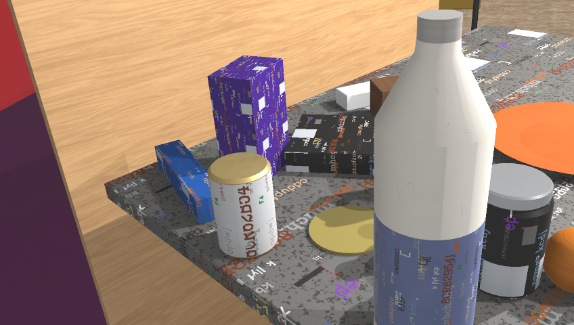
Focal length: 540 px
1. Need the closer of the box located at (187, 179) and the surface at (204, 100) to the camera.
The box located at (187, 179) is in front.
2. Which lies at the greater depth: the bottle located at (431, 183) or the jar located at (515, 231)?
The jar is more distant.
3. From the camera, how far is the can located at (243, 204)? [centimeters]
Maybe 60.7 cm.
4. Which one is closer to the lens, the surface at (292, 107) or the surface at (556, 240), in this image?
The surface at (556, 240) is closest.
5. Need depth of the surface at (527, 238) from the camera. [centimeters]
Approximately 51.3 cm.
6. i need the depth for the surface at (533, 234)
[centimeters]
Approximately 51.2 cm.
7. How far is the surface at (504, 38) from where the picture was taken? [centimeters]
136.8 cm from the camera.
